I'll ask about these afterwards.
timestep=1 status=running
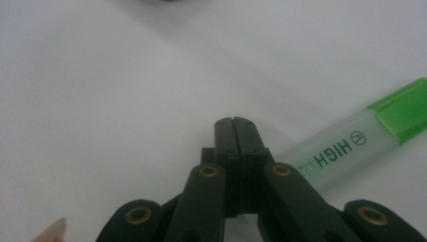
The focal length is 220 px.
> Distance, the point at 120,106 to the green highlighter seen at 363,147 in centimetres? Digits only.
15.3
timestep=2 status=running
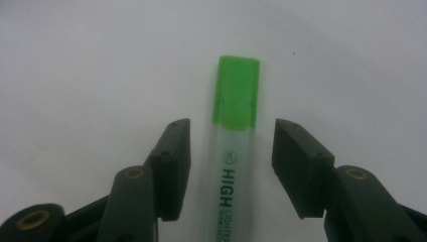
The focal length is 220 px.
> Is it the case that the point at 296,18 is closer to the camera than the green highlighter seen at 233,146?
No.
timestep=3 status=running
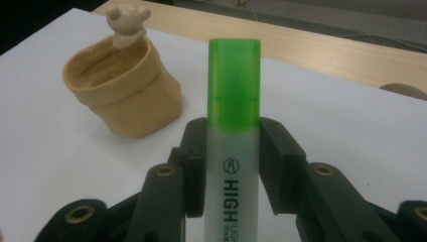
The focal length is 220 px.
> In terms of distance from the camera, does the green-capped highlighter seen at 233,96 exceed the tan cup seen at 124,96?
No.
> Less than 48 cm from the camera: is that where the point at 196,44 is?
Yes.
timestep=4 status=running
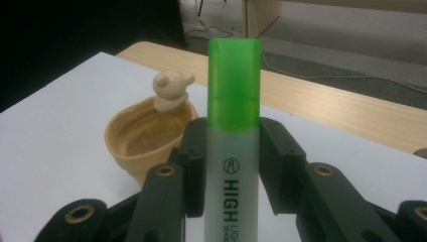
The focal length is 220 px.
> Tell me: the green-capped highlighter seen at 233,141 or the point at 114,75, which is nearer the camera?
green-capped highlighter seen at 233,141
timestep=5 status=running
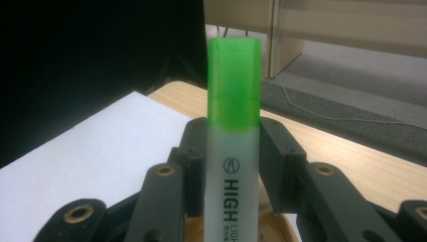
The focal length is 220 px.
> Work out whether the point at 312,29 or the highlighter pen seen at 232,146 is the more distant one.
point at 312,29
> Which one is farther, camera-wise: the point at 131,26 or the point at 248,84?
point at 131,26
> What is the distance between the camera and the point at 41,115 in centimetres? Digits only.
82.9
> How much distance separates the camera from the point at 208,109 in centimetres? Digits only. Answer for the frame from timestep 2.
14.7
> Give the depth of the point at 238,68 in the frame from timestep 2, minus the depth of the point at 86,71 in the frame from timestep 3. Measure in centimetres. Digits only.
-6.4
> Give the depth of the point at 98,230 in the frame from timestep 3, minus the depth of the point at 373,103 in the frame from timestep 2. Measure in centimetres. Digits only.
-9.3
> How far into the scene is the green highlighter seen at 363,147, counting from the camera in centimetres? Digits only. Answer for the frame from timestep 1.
12.6
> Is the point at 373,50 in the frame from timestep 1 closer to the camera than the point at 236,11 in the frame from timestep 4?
Yes.
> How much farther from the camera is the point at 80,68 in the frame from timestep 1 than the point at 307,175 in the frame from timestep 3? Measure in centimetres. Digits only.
9.0
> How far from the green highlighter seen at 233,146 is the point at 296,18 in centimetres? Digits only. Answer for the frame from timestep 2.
10.0
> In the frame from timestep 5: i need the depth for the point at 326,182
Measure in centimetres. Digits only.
6.4
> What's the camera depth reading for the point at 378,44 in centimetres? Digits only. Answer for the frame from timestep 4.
149.5
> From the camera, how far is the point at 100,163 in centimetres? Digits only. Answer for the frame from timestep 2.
14.4
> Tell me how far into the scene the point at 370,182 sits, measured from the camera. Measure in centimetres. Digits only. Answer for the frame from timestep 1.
12.1
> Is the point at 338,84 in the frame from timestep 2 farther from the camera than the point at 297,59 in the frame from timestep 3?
No.
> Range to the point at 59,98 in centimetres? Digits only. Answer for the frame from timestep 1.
15.0
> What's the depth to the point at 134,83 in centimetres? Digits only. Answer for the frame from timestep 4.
36.0
